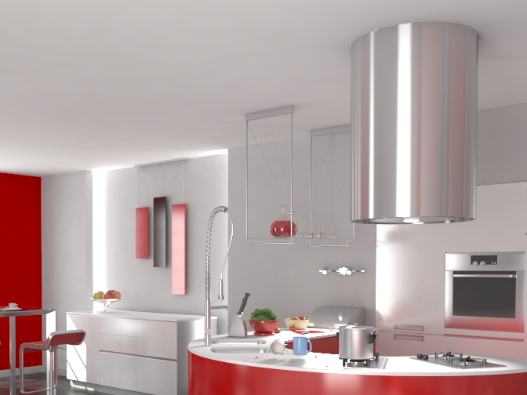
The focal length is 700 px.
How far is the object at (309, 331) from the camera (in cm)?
556.9
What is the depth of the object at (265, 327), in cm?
535.3
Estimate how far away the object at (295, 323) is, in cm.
585.5
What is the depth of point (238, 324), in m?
5.17
